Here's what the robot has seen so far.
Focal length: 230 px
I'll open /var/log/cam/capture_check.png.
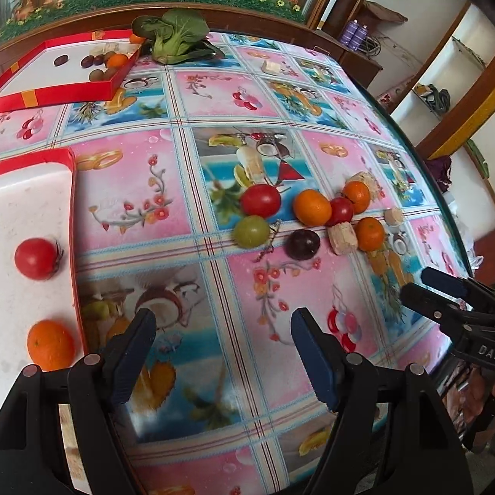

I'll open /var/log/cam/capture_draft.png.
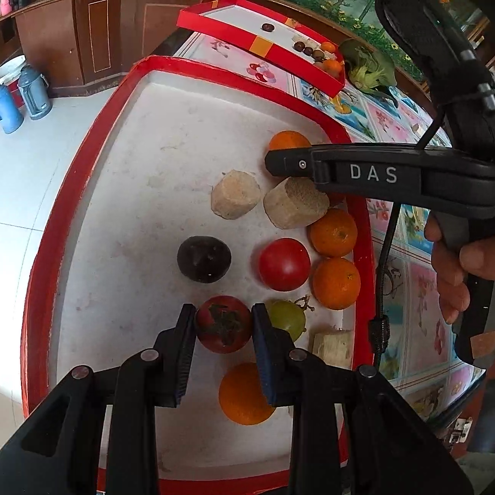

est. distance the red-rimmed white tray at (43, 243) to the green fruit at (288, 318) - 0.132 meters
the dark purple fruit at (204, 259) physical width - 0.028 meters
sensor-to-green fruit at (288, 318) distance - 0.122 meters
